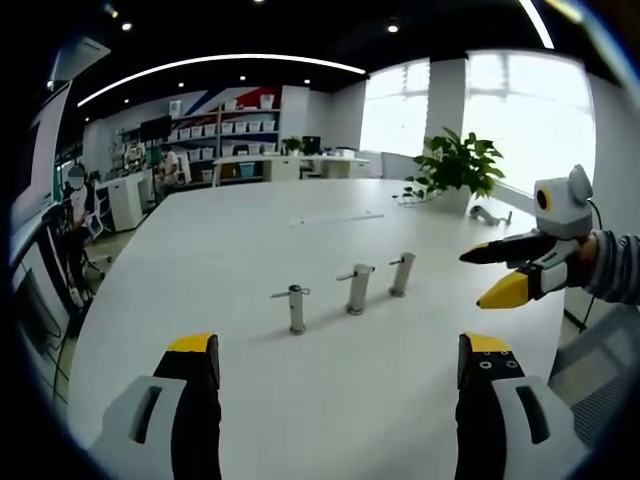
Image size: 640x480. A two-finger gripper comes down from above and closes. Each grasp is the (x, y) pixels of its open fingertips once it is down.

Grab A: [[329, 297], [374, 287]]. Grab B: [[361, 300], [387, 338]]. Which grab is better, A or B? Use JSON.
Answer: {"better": "A", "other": "misses"}

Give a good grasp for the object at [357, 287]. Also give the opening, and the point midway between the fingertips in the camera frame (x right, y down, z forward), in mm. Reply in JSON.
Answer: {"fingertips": [[333, 280], [379, 304]], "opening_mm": 66, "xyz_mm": [25, 55, 245]}

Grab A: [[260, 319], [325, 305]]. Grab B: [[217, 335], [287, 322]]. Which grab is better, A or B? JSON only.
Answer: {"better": "A", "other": "finger_hits_object"}

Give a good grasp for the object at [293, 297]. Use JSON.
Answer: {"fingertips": [[257, 324], [325, 298]]}

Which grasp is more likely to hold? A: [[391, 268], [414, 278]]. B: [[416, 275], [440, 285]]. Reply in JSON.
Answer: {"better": "A", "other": "misses"}

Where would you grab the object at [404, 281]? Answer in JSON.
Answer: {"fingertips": [[391, 275], [414, 272]]}

